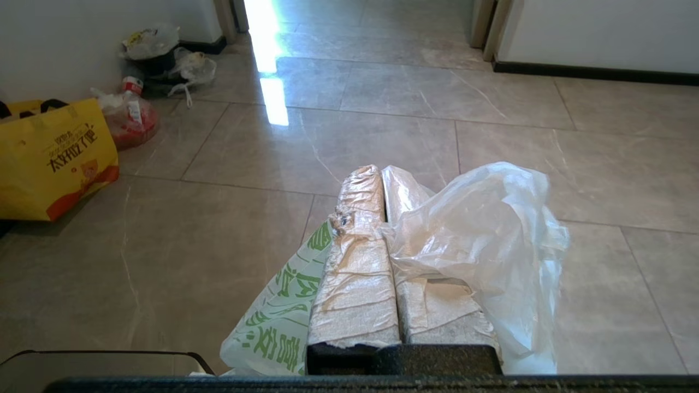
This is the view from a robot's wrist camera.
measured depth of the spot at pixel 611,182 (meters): 1.042
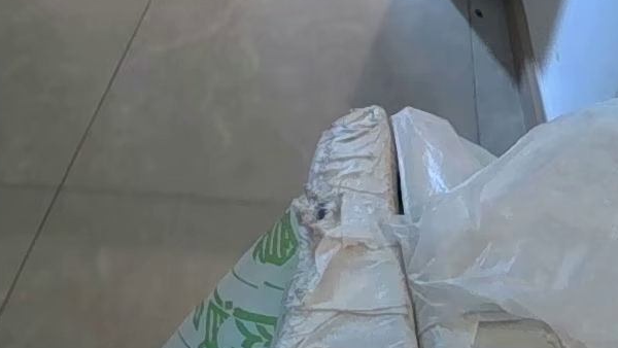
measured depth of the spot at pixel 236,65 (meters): 1.170
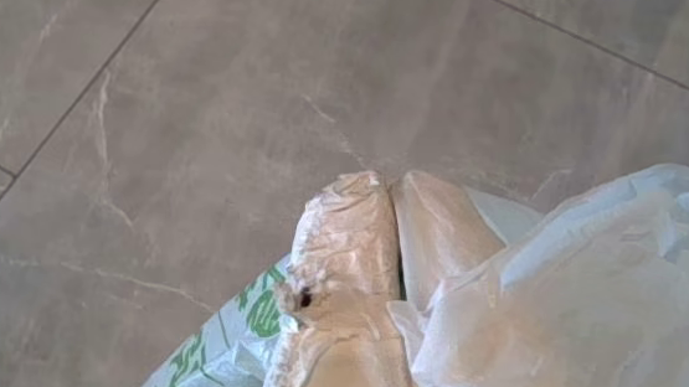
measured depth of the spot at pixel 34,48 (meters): 0.814
